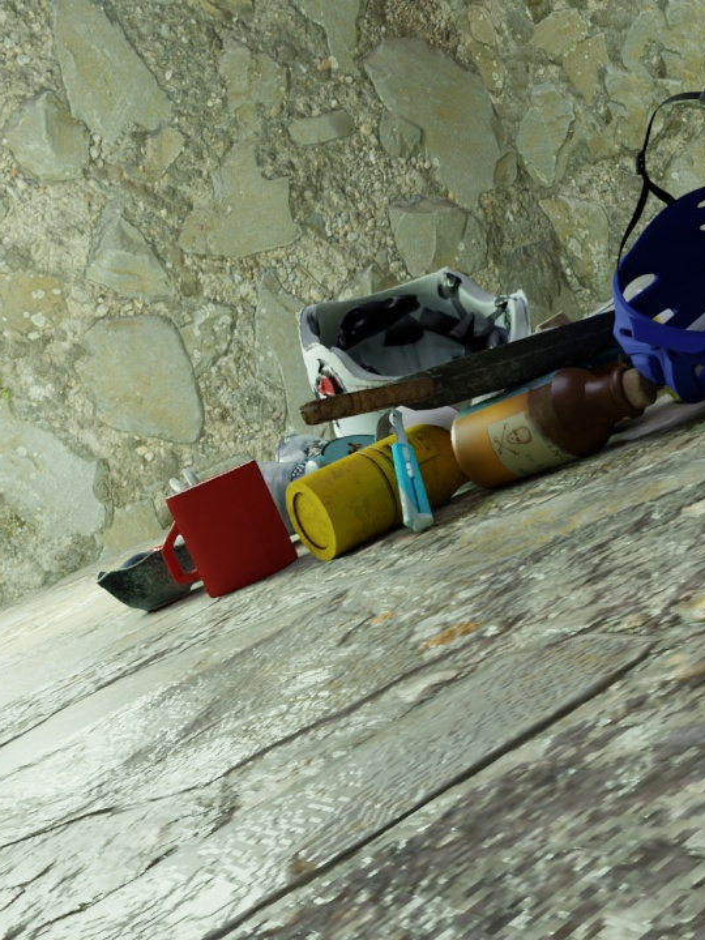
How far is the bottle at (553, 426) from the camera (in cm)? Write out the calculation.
Endpoints: (457, 462), (651, 382)
Actual span ≈ 15.6 cm
Span in pixels = √((651 − 457)² + (462 − 382)²) = 210 px
Focal length ≈ 1200 px
Depth = focal length × actual span / span in pixels = 1200 × 15.6 / 210 = 89.1 cm
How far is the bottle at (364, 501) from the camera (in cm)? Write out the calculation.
Endpoints: (294, 529), (453, 450)
Actual span ≈ 14.6 cm
Span in pixels = √((453 − 294)² + (529 − 450)²) = 178 px
Depth = focal length × actual span / span in pixels = 1200 × 14.6 / 178 = 98.4 cm
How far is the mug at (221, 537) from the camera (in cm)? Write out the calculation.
Endpoints: (163, 559), (276, 509)
Actual span ≈ 11.1 cm
Span in pixels = √((276 − 163)² + (559 − 509)²) = 124 px
Depth = focal length × actual span / span in pixels = 1200 × 11.1 / 124 = 107.4 cm
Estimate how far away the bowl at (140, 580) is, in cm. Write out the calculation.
Endpoints: (102, 588), (184, 545)
Actual span ≈ 9.3 cm
Span in pixels = √((184 − 102)² + (588 − 545)²) = 93 px
Depth = focal length × actual span / span in pixels = 1200 × 9.3 / 93 = 120.0 cm
